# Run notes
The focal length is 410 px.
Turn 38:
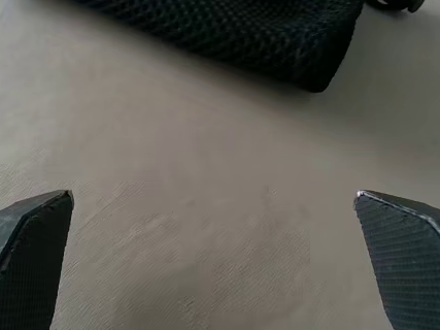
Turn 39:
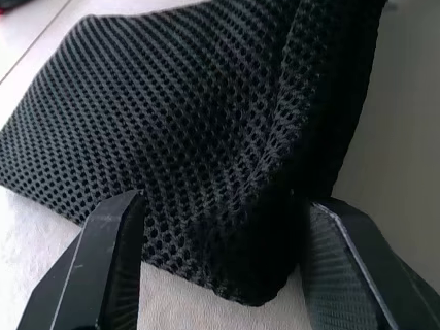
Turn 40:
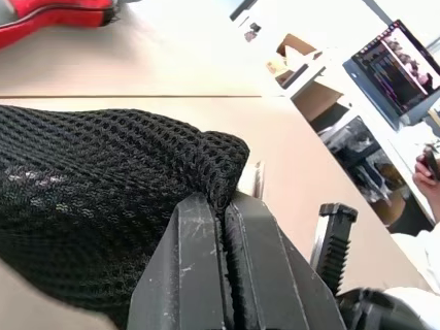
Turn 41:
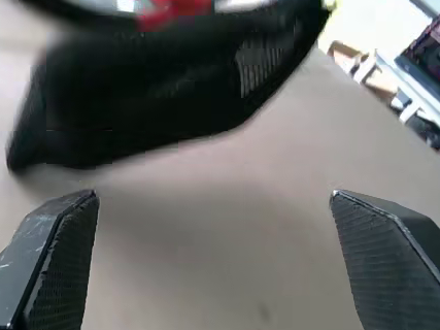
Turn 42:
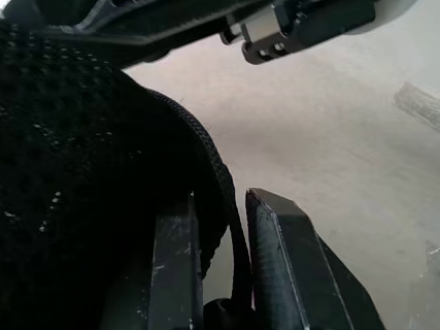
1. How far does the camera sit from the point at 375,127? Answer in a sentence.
Seen from the camera, the point at 375,127 lies at a depth of 25.9 cm.
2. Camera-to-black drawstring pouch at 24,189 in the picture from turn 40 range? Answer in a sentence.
The black drawstring pouch at 24,189 in the picture from turn 40 lies at roughly 9.0 cm from the camera.
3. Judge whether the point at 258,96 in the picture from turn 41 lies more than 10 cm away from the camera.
yes
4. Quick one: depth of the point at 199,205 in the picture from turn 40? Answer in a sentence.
The point at 199,205 in the picture from turn 40 has a depth from the camera of 8.1 cm.
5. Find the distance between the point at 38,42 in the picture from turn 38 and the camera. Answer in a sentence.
The depth of the point at 38,42 in the picture from turn 38 is 16.1 cm.
